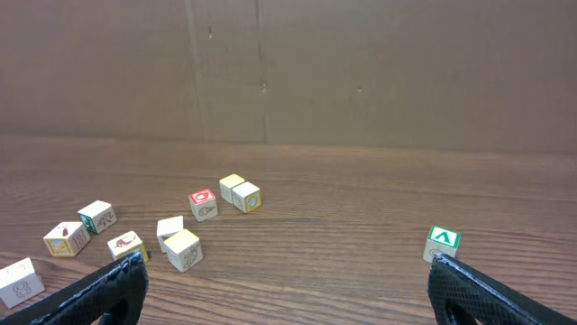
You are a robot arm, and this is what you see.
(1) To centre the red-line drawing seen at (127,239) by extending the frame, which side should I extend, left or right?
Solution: left
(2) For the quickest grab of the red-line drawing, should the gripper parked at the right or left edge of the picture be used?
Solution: left
